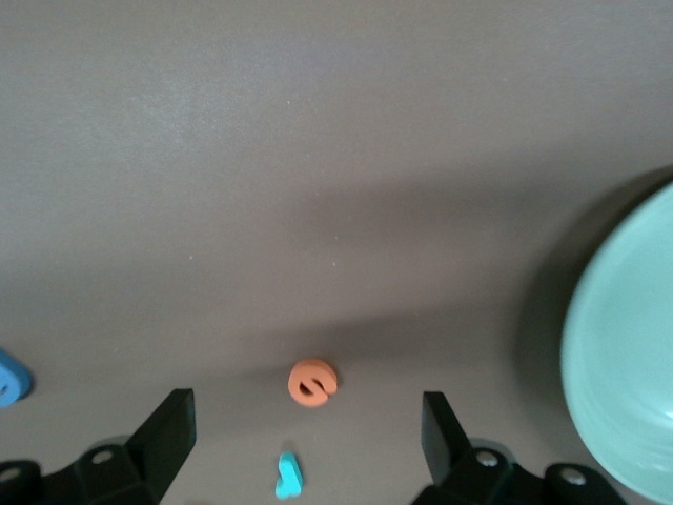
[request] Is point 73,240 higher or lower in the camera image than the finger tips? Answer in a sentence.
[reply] In the camera image, point 73,240 appears higher than the finger tips.
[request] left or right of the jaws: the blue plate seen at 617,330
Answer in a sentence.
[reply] It's right for the blue plate seen at 617,330.
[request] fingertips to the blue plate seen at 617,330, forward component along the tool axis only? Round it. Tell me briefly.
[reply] Something like 5 cm.
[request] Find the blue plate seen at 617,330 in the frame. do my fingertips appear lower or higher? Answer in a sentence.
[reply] In the frame, the fingertips appear lower than the blue plate seen at 617,330.
